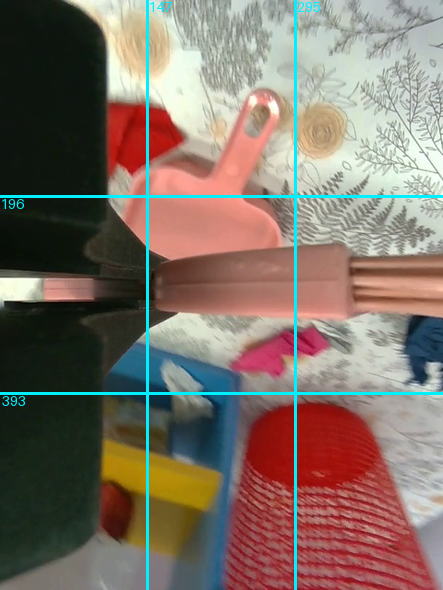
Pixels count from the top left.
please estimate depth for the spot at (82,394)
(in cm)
3.3
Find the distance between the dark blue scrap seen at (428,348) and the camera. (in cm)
35.9
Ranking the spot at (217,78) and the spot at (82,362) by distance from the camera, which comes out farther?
spot at (217,78)
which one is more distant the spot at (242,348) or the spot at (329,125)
spot at (242,348)
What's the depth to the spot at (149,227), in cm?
34.7
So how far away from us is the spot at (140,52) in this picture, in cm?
26.6
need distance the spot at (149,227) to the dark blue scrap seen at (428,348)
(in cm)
30.0
